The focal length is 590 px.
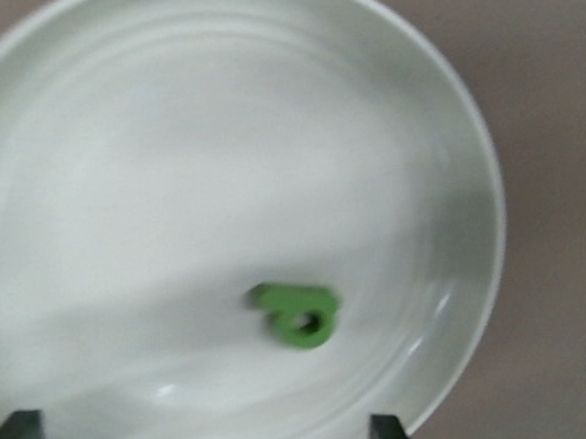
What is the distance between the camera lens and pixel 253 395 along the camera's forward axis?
233 mm

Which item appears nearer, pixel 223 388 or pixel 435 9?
pixel 435 9

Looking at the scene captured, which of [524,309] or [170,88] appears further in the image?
[524,309]

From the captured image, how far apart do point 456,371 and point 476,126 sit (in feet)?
0.304

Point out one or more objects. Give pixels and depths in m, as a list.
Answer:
- beige plate [64,123]: 0.184 m

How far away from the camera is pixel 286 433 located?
0.778 feet

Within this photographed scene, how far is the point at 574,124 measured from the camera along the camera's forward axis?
233 mm

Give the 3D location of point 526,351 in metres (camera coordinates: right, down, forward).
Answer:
(0.100, 0.057, 0.261)

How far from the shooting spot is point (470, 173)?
0.207m

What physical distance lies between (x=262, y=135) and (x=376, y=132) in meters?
0.040

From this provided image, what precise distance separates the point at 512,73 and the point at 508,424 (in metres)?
0.155

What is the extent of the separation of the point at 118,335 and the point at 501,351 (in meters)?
0.161

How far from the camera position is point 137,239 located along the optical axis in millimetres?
203

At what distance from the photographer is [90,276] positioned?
20.3 centimetres

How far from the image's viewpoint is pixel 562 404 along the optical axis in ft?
0.899

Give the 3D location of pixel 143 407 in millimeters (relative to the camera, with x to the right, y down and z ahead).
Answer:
(-58, 73, 223)

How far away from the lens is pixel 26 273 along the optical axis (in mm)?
196

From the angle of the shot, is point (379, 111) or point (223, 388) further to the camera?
point (223, 388)
